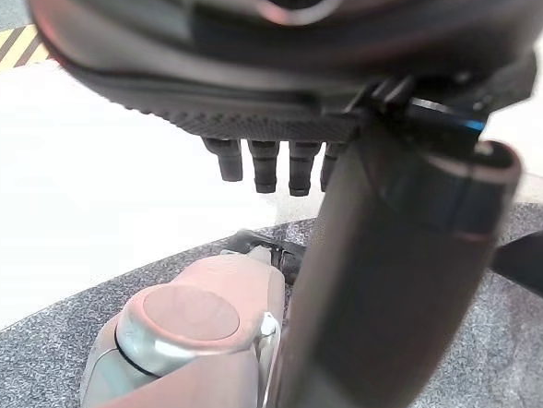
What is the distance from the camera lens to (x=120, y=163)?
51.5 cm

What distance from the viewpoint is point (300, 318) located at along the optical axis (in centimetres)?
9.8

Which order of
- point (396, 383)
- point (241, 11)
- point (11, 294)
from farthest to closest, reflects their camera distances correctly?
point (11, 294) > point (396, 383) > point (241, 11)

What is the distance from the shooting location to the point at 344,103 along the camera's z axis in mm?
75

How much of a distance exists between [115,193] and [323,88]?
0.526 metres

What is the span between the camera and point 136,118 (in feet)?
1.721

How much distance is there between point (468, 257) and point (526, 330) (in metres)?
0.656

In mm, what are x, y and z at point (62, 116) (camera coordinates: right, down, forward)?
(-380, -158, 520)

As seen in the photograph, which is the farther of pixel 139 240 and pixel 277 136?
pixel 139 240

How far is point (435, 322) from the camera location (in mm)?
76

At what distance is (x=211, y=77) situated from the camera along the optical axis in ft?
0.239

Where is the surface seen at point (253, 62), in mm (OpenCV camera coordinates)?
(-4, -34, 69)

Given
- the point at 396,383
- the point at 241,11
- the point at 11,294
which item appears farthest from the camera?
the point at 11,294

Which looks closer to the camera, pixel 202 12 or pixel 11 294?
pixel 202 12

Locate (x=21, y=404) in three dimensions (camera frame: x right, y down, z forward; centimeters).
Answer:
(-42.2, 33.8, 46.0)

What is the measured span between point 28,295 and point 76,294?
0.079m

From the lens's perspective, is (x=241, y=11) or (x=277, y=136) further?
(x=277, y=136)

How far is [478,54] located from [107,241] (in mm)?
558

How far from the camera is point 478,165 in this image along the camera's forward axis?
6.8 centimetres

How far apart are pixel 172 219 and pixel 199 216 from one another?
48mm

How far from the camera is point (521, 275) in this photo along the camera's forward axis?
437mm

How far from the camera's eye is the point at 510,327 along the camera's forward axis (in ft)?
1.652

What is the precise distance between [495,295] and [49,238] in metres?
0.819
